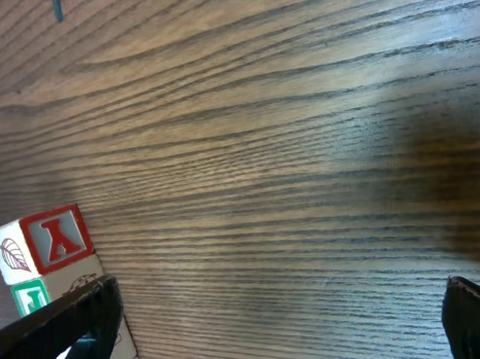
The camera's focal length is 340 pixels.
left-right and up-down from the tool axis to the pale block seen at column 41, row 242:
left by 11.6 cm / down by 2.7 cm
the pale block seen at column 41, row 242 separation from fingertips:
13.3 cm
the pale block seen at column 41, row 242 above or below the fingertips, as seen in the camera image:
above
